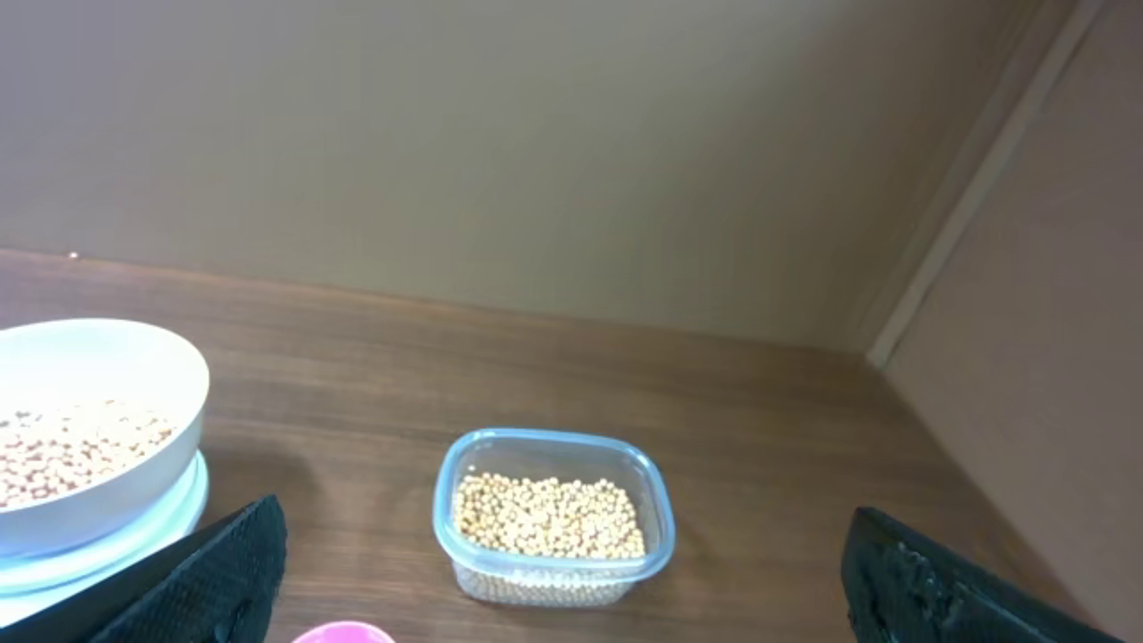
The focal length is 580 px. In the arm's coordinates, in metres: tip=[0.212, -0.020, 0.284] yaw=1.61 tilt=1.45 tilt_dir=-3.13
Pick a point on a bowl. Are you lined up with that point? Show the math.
Bowl: at (502, 577)
Going straight down, the gripper lands: below the image
Error right in the image ≈ 0.008 m
Error up in the image ≈ 0.154 m
Image right, in the arm's axes = (cos(yaw), sin(yaw)) = (cos(1.61), sin(1.61)) = (-0.039, 0.999)
Image up, in the arm's axes = (-sin(yaw), cos(yaw)) = (-0.999, -0.039)
Move = error right × image right + error up × image up = 0.008 × (-0.039, 0.999) + 0.154 × (-0.999, -0.039) = (-0.154, 0.002) m
Goal = tip + move = (0.212, -0.020) + (-0.154, 0.002) = (0.058, -0.018) m
Distance to move = √((-0.154)² + 0.002²) = 0.154 m
Lined up (within 0.02 m)? 0.154 ≥ 0.02, so no
